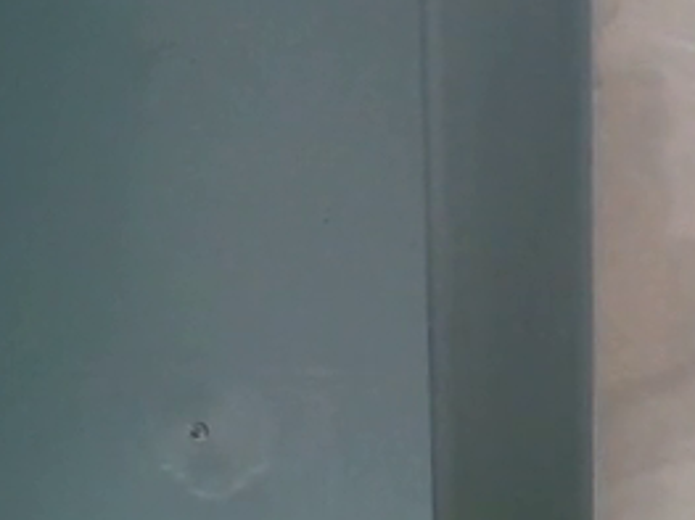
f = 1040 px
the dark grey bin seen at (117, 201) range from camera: 0.197 m
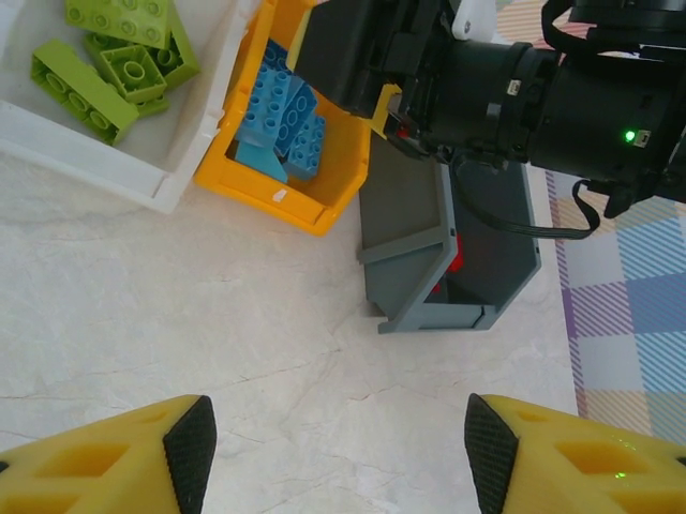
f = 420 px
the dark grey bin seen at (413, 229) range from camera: 0.377 m
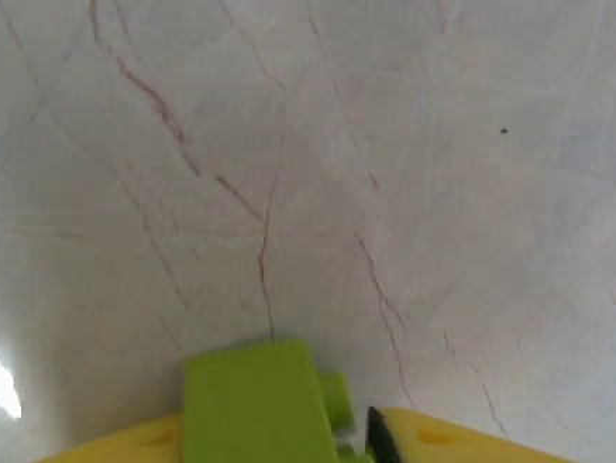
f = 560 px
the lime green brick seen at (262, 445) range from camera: 0.070 m
